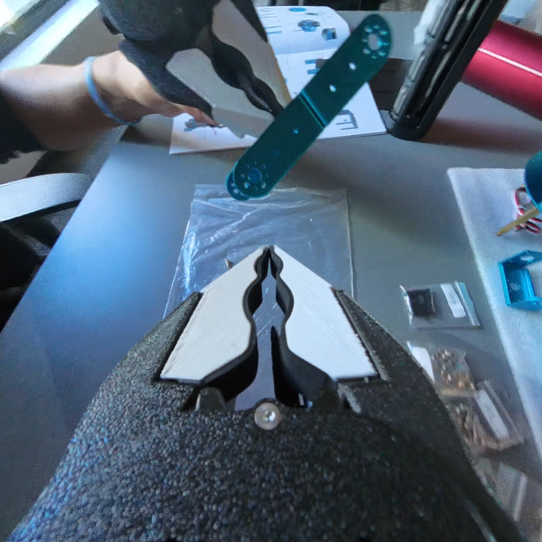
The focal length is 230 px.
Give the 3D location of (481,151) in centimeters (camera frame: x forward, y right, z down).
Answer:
(27.9, 25.9, -14.7)

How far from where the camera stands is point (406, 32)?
396 mm

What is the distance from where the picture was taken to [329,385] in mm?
63

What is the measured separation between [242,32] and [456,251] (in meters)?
0.261

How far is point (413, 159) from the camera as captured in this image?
0.280m

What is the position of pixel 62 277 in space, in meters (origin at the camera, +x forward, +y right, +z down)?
(0.234, -0.214, 0.007)

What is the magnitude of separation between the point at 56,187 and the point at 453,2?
2.055 ft

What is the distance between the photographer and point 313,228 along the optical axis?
245 mm

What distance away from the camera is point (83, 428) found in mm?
54

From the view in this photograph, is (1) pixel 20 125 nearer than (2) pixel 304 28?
Yes

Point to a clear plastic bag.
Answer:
[264,223]

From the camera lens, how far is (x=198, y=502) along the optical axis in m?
0.040

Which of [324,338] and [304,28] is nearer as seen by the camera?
[324,338]

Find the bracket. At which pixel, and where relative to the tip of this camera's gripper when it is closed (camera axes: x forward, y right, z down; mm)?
[308, 114], offset (-19, 23, -77)

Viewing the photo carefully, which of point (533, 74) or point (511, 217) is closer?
point (511, 217)

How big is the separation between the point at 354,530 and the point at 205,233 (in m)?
0.242

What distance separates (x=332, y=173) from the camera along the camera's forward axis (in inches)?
10.87

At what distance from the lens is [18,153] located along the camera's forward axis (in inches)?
12.29

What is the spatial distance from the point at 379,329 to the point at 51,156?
2.021 m
